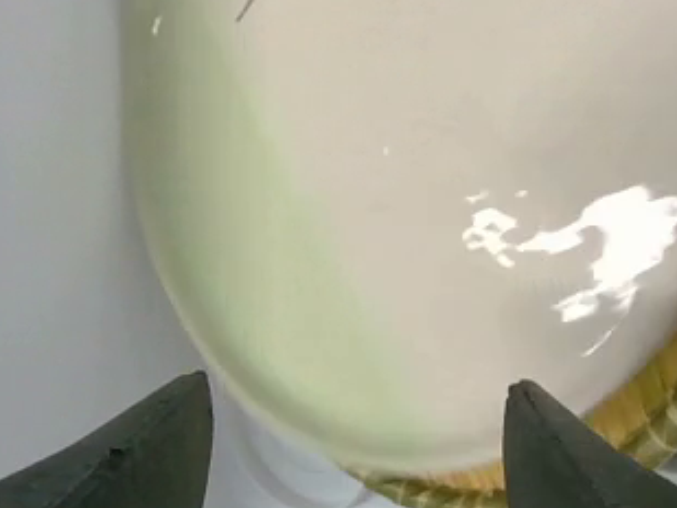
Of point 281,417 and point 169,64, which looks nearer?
point 281,417

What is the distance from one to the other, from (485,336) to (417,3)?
8.4 centimetres

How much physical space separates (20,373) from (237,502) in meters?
0.10

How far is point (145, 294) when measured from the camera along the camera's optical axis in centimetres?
30.6

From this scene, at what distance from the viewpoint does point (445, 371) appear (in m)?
0.22

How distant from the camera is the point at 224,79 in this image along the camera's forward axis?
266mm

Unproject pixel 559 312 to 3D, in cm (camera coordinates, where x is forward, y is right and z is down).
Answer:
(19.7, 5.1, 1.3)

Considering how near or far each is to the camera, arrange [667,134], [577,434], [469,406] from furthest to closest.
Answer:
[469,406]
[667,134]
[577,434]

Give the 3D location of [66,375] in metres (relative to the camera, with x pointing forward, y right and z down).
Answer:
(0.285, -0.089, 0.040)

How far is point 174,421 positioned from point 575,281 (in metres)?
0.10

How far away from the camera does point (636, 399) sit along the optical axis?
0.637 feet

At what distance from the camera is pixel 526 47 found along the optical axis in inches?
7.77

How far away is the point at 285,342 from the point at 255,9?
3.84 inches

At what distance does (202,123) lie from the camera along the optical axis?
0.27 m

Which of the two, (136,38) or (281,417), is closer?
(281,417)

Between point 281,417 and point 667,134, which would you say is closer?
point 667,134

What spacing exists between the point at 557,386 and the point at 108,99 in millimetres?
179

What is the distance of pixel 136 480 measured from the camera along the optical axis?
108 mm

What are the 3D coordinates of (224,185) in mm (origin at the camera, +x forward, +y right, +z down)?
(269, -35, -21)

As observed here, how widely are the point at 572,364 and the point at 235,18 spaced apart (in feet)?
0.47

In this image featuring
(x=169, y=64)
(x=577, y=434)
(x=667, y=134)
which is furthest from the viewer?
(x=169, y=64)

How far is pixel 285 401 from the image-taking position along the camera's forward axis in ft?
0.84

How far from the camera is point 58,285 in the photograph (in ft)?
0.93
